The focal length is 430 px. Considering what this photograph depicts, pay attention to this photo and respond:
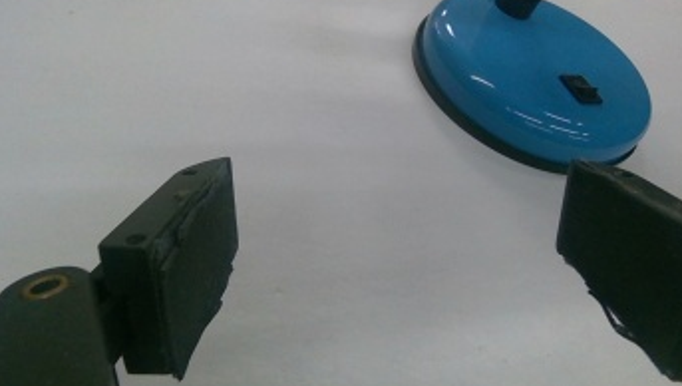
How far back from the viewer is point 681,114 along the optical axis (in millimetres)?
283

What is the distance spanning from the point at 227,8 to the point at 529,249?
0.643ft

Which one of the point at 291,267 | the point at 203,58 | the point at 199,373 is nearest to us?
the point at 199,373

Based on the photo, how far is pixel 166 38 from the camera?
0.682 feet

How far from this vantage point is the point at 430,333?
149 millimetres

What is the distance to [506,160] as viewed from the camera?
21.3cm

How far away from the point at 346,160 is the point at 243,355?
0.296 feet

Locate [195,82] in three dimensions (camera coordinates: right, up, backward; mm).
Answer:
(-65, 50, -194)

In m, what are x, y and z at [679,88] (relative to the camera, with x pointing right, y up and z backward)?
(0.249, 0.077, -0.305)

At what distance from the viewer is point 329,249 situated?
0.16 m

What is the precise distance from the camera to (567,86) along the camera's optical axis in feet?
0.72

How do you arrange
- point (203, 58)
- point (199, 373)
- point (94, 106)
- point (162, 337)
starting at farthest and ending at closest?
point (203, 58), point (94, 106), point (199, 373), point (162, 337)

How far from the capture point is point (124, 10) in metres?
0.21

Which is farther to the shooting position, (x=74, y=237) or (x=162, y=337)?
(x=74, y=237)

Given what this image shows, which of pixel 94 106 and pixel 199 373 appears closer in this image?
pixel 199 373

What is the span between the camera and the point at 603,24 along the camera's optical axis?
1.105 feet

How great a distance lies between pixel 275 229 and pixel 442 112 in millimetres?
115

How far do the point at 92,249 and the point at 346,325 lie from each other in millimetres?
85

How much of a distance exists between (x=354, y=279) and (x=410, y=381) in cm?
3.7

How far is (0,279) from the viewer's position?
5.03 inches

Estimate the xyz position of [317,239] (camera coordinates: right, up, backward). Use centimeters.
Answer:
(-0.9, -1.7, -16.0)

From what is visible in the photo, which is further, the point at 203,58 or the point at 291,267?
the point at 203,58
